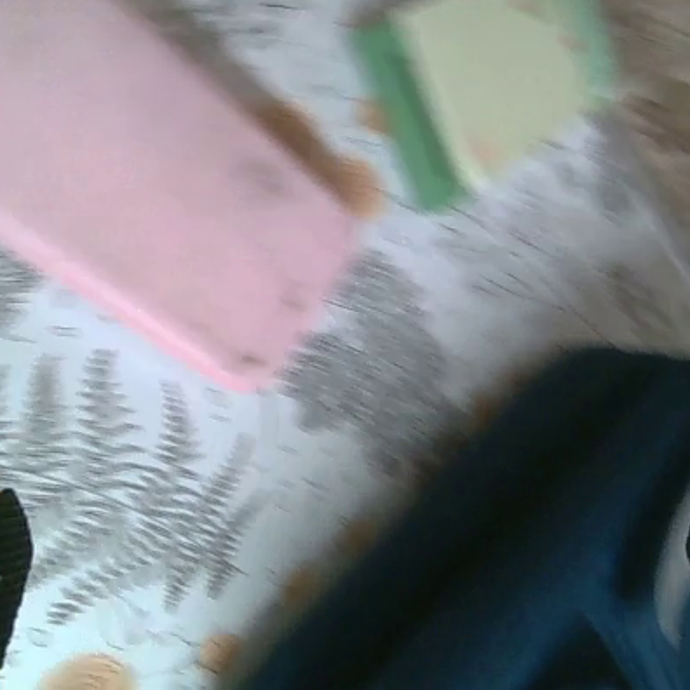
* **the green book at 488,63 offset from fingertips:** Right: 68 mm, up: 18 mm, forward: 280 mm
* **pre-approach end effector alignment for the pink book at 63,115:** Left: 94 mm, up: 22 mm
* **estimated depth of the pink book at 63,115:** 221 mm
